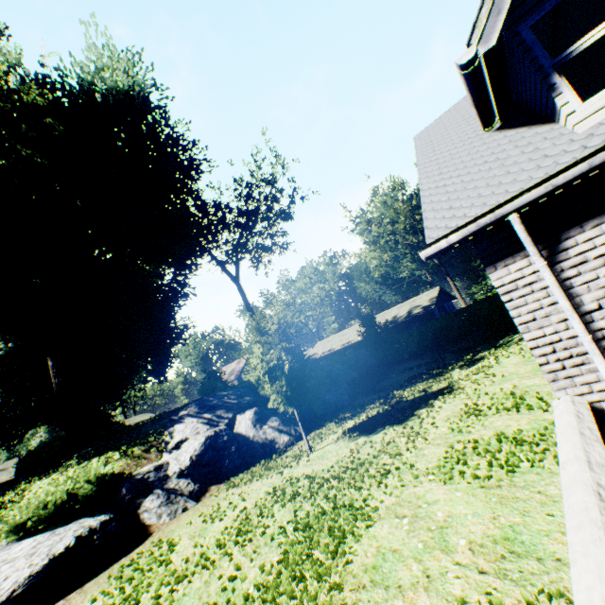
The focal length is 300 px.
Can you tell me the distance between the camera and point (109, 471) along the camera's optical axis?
9.23m

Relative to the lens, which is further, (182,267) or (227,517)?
(182,267)

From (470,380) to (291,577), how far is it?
843 centimetres

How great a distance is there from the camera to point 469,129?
6.77 m

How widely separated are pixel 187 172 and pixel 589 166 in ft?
75.6

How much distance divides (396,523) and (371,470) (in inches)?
91.9

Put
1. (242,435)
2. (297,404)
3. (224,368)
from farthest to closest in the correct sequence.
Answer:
(224,368)
(297,404)
(242,435)

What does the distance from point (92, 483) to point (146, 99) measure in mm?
20271

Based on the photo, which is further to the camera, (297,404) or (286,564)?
(297,404)

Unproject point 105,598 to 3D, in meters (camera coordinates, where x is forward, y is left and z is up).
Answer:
(5.69, 3.71, -5.57)

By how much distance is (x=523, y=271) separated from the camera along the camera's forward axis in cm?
414

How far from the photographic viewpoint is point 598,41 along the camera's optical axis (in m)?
7.53

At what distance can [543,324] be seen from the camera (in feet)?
13.3

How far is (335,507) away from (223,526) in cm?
301

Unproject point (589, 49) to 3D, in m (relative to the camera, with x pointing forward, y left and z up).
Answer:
(7.66, -7.27, 6.41)

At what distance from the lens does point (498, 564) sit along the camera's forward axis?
2.95 m

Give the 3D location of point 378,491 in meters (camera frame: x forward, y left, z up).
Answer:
(5.55, -1.40, -3.46)

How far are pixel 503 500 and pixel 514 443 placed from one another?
1382 millimetres

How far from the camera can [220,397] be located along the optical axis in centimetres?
1467

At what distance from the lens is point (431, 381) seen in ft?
42.7

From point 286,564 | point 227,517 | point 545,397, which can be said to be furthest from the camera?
point 227,517

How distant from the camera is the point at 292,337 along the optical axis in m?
9.89

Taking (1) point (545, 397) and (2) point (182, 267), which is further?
(2) point (182, 267)
